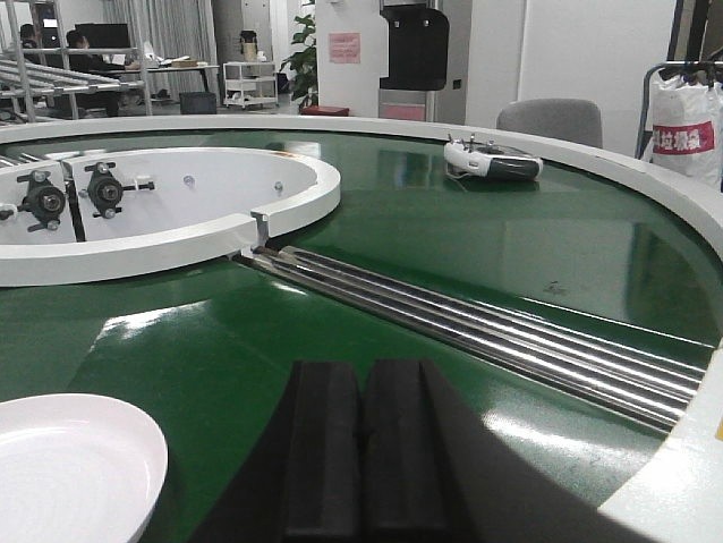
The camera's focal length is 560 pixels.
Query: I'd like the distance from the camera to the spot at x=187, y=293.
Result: The spot at x=187, y=293 sits about 23.1 in away.
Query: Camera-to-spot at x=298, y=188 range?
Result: I'd say 40.2 in.
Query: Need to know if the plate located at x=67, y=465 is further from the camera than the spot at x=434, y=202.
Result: No
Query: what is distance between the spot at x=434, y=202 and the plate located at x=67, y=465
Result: 26.2 in or so.
